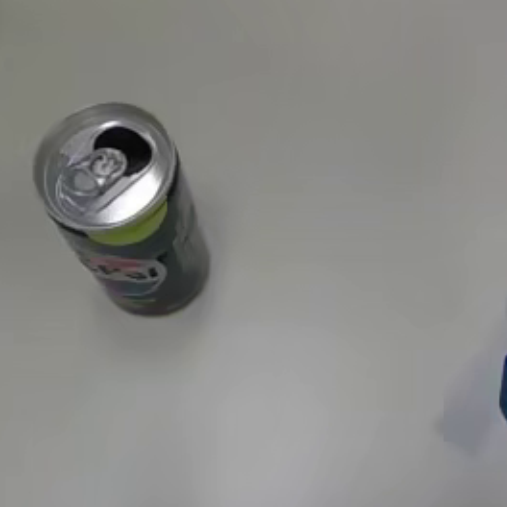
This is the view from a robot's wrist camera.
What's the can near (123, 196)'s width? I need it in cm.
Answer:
4.9 centimetres
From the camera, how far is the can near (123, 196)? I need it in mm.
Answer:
266 millimetres
